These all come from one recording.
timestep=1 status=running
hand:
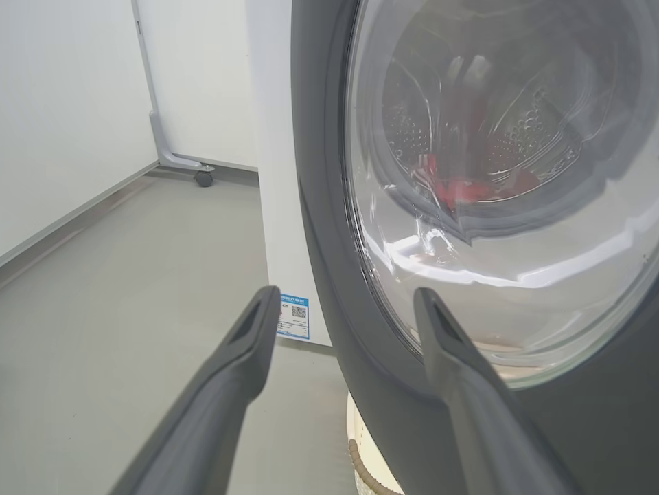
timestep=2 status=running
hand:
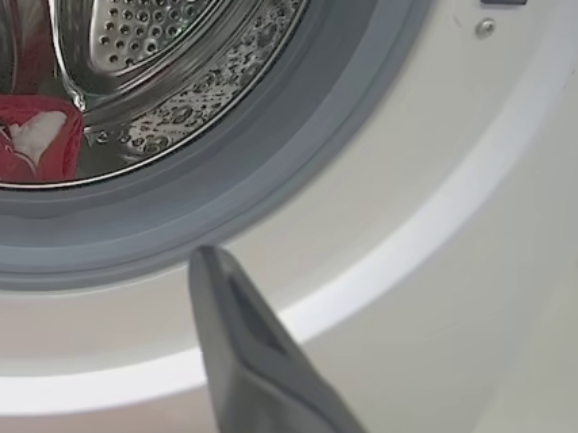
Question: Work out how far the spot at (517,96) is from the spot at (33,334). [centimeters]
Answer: 25.9

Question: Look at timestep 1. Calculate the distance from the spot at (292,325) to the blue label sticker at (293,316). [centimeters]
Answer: 2.6

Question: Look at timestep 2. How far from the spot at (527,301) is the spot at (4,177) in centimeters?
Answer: 29.0

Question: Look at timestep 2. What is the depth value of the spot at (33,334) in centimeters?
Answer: 33.0

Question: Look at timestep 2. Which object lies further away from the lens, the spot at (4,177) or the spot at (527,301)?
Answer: spot at (527,301)

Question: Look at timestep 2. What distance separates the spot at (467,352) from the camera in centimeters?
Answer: 42.8

